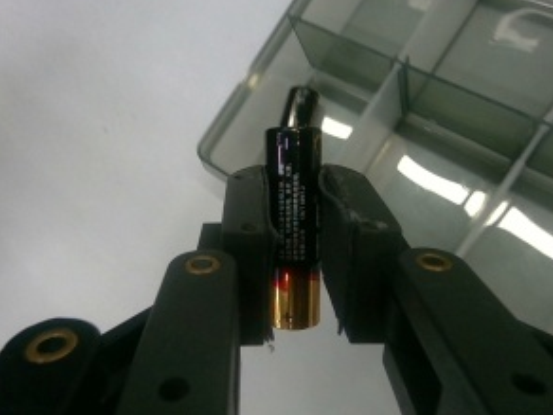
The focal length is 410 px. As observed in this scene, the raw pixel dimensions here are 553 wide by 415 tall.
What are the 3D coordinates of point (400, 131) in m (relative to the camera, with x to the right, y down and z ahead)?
(0.052, -0.032, 0.174)

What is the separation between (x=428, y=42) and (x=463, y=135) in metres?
0.04

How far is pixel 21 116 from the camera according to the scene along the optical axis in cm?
25.0

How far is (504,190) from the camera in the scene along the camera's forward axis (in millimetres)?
125

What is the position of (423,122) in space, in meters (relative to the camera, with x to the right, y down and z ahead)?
(0.060, -0.035, 0.170)

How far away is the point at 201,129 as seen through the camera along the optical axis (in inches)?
8.11

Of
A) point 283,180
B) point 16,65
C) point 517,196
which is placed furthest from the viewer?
point 16,65

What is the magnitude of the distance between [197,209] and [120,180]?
0.167ft

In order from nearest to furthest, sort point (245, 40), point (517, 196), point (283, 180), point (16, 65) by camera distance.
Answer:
point (283, 180)
point (517, 196)
point (245, 40)
point (16, 65)

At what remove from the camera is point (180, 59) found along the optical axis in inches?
8.64

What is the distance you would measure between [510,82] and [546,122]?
0.172ft

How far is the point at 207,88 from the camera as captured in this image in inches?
8.28

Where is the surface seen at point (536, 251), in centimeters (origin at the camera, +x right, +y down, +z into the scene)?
(9.4, 1.6, 15.1)

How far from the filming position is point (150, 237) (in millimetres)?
203

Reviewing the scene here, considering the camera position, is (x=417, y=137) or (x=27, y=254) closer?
(x=417, y=137)

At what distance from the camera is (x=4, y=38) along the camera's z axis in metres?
0.27

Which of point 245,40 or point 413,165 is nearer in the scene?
point 413,165

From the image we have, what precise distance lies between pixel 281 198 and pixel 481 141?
104 millimetres

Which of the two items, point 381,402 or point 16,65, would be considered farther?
point 16,65

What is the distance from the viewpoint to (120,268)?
0.671ft

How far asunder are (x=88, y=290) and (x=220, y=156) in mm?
106

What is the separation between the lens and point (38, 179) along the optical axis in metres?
0.23

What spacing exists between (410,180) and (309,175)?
0.09 m
